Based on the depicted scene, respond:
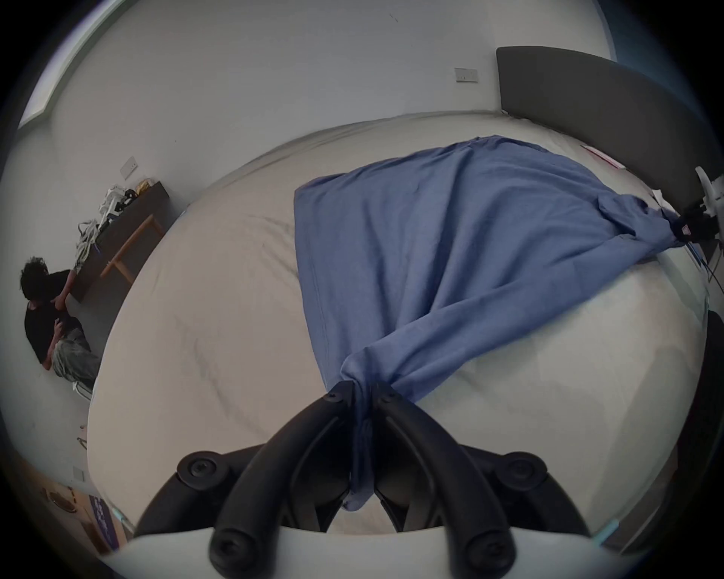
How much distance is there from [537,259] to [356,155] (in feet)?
1.72

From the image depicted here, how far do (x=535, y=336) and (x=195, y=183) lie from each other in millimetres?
1610

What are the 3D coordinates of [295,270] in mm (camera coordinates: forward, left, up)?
(252, 81, 24)

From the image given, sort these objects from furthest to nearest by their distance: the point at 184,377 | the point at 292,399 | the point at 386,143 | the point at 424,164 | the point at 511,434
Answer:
the point at 386,143, the point at 424,164, the point at 184,377, the point at 292,399, the point at 511,434

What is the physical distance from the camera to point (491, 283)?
161 mm

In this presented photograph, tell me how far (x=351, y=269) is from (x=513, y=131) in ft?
2.93

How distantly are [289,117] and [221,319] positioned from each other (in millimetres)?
1174

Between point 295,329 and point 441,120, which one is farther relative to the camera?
point 441,120

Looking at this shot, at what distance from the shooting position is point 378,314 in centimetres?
17.3

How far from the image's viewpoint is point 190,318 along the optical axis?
0.25 meters

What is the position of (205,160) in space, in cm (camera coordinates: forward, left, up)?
(88.4, 92.6, 76.9)

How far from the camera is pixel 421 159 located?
1.178 feet

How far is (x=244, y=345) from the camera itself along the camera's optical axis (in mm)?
199

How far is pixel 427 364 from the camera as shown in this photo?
0.13 metres

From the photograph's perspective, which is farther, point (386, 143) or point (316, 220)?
point (386, 143)

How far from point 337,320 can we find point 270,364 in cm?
7.6

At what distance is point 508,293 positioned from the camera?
0.483 ft

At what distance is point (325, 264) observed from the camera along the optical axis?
233 millimetres

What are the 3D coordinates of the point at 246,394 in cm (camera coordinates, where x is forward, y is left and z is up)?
(16.4, 10.7, -9.6)

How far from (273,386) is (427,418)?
0.14 meters

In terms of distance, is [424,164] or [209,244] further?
[209,244]

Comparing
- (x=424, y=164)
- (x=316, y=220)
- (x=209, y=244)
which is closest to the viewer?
(x=316, y=220)

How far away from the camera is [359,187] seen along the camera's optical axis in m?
0.33
